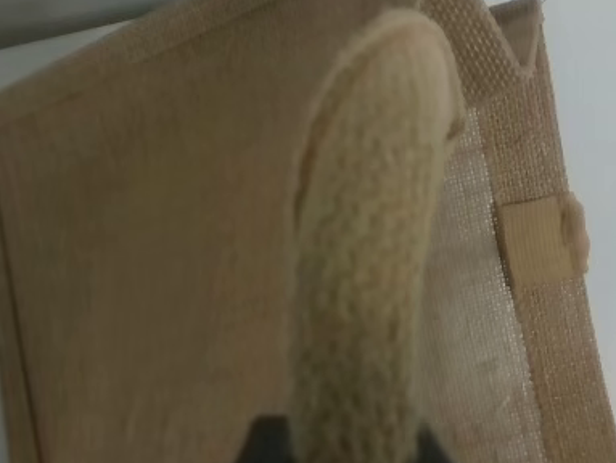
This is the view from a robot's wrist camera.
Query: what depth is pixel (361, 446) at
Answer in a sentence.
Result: From the look of it, pixel (361, 446) is 9.4 centimetres from the camera.
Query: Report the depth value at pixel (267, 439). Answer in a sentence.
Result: In this image, the depth of pixel (267, 439) is roughly 11.1 centimetres.
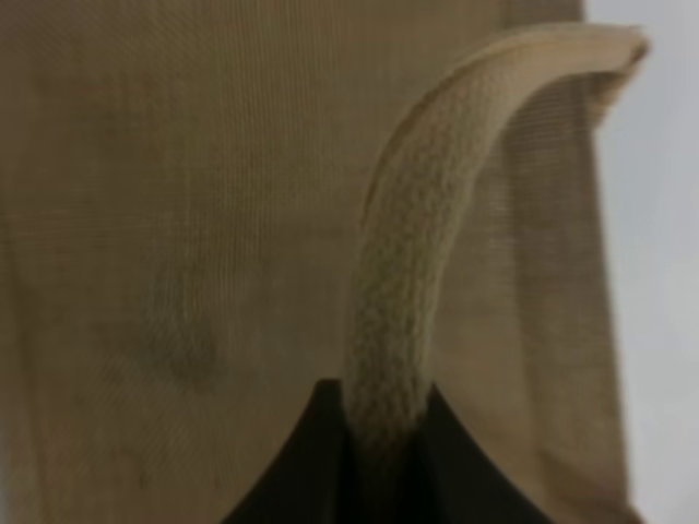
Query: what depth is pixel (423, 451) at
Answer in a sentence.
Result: From the look of it, pixel (423, 451) is 9.5 centimetres from the camera.
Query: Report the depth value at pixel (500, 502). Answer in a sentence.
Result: In this image, the depth of pixel (500, 502) is roughly 8.3 centimetres.
